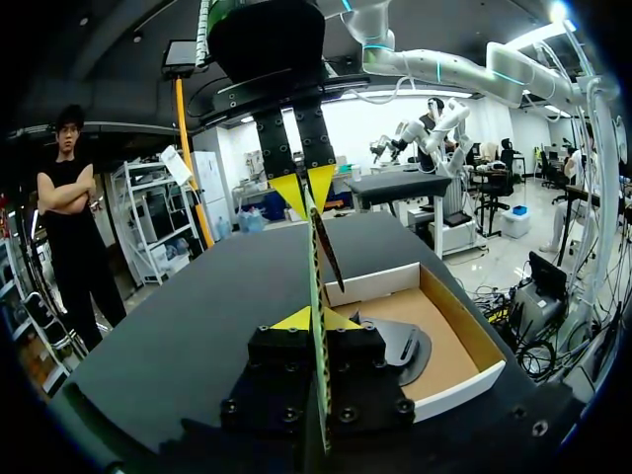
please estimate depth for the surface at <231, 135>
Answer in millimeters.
4657
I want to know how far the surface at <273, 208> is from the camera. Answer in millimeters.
4553
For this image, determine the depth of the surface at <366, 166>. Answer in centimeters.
451.1
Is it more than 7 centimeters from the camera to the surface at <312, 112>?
Yes
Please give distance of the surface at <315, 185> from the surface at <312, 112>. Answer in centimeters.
5.7
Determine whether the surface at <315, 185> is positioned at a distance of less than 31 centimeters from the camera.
Yes
